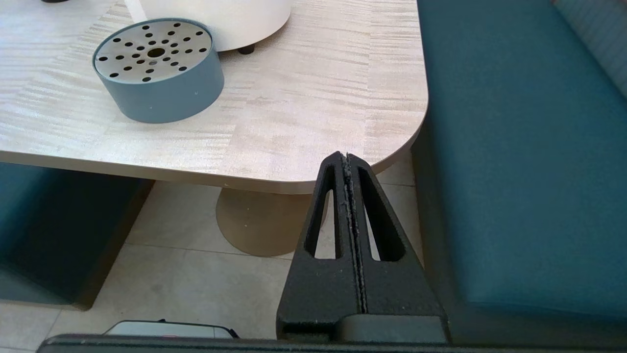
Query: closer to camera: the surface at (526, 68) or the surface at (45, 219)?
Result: the surface at (45, 219)
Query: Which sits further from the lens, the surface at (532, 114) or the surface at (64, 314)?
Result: the surface at (64, 314)
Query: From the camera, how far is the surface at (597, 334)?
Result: about 557 millimeters
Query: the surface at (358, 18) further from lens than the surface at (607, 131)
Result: no
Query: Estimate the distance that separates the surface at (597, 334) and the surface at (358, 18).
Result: about 689 millimeters
